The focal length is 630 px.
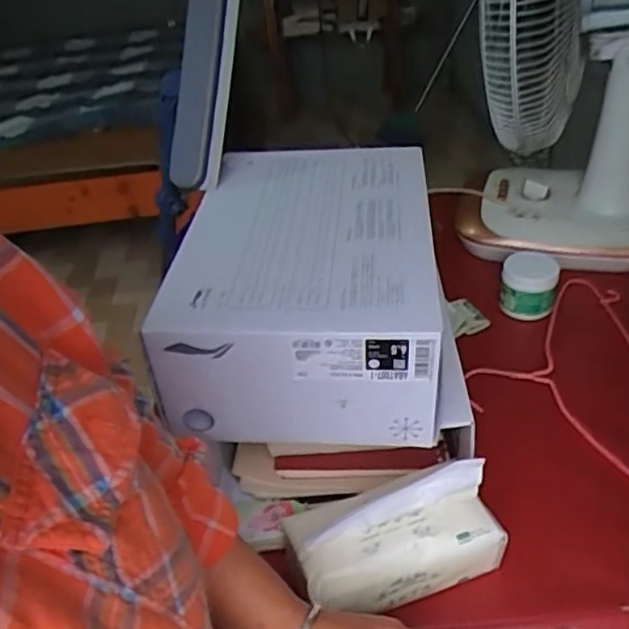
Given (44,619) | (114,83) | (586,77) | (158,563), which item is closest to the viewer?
(44,619)

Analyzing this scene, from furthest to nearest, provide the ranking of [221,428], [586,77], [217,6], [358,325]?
[586,77] → [217,6] → [221,428] → [358,325]

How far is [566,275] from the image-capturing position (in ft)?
3.100

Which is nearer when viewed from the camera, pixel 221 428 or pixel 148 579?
pixel 148 579

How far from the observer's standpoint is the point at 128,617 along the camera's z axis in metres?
0.245

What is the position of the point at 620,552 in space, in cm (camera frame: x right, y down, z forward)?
(28.2, 21.9, 58.0)

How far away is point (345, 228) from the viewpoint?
0.602m

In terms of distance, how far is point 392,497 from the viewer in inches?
21.16

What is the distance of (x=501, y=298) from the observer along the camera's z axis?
86.3 cm

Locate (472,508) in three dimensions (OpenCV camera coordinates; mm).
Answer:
(137, 168, 547)

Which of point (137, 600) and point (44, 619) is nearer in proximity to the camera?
point (44, 619)

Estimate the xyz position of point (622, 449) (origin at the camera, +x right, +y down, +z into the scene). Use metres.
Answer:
(0.324, 0.141, 0.661)

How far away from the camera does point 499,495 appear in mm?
650

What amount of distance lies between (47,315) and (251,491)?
1.351 feet

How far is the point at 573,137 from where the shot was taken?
1.029 m

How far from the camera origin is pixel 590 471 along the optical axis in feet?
2.145

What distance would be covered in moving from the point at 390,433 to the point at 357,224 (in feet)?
0.662

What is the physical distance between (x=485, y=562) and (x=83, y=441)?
1.370 ft

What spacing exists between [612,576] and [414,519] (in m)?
0.192

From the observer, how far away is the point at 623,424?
0.677 metres

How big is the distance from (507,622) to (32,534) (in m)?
0.458

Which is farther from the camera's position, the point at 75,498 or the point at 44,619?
the point at 75,498

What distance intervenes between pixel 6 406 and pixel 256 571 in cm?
25.0
